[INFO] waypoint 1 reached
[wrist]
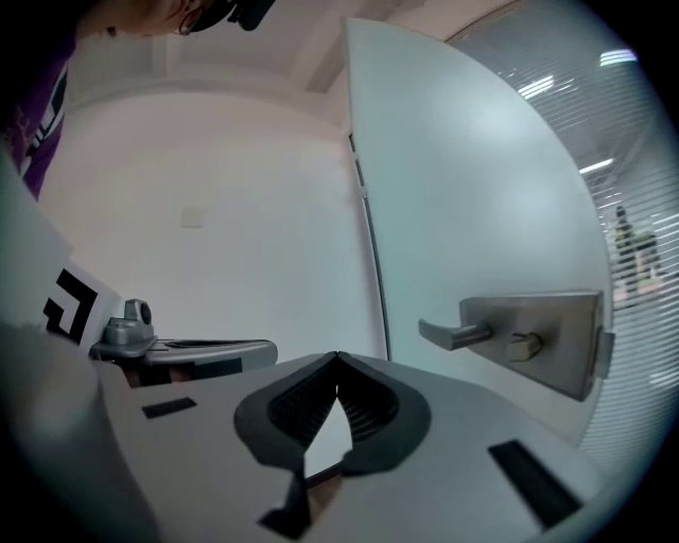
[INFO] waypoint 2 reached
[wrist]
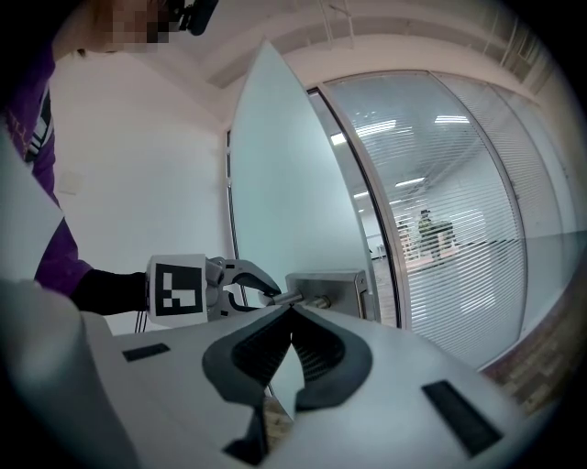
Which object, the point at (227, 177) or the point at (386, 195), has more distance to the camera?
point at (227, 177)
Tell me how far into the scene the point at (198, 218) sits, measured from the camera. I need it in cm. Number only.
71.4
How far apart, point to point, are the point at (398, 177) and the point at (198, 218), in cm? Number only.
112.4
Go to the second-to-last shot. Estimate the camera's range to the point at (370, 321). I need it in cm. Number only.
87.3
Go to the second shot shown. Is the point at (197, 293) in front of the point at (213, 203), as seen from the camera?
Yep.
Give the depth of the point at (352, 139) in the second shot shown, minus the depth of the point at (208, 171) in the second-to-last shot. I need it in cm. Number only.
18.0
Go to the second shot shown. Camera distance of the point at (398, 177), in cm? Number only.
58.2
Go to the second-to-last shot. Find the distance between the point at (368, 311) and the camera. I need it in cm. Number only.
87.7
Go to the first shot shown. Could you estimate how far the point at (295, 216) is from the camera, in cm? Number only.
72.0
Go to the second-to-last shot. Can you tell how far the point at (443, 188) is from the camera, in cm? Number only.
59.4
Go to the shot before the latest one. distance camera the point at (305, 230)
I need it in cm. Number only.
74.5
